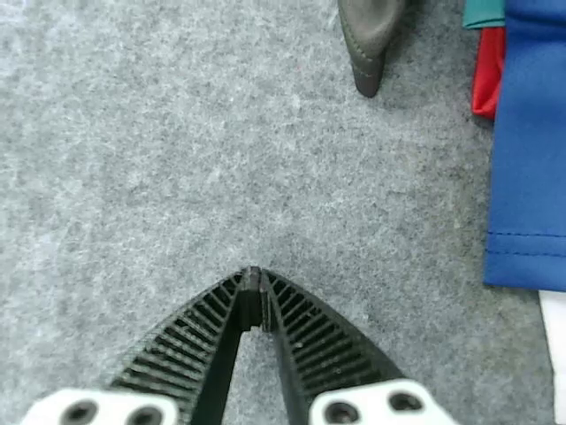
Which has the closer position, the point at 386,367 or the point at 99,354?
the point at 386,367

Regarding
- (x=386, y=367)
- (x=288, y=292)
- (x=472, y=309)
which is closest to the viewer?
(x=386, y=367)

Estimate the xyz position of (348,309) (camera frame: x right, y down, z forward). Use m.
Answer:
(0.025, 0.034, 0.134)

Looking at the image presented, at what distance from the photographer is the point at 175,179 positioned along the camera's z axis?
0.14 meters

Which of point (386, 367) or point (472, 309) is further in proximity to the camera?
point (472, 309)

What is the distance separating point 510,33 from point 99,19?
13.9 centimetres

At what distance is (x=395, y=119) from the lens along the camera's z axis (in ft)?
0.46

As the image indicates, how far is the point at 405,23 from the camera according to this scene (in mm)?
145

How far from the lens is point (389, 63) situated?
14.3 centimetres

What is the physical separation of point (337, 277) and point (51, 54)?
131 mm

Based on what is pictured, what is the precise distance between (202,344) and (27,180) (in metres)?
0.10

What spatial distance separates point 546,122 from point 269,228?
91 mm

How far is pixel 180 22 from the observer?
14.8cm

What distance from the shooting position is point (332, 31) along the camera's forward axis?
0.15m

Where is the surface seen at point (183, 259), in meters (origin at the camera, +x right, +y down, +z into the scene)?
(-0.031, 0.018, 0.138)

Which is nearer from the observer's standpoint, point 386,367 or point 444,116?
point 386,367

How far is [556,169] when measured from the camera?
0.12 meters

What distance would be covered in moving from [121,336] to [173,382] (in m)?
0.06

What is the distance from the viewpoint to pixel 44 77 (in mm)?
147

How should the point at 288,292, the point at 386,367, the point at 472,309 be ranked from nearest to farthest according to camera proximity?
the point at 386,367
the point at 288,292
the point at 472,309

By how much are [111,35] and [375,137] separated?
4.04 inches

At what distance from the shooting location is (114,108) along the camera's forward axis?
14.5cm

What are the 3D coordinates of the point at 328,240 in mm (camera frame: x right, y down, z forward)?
(19, 11, 137)
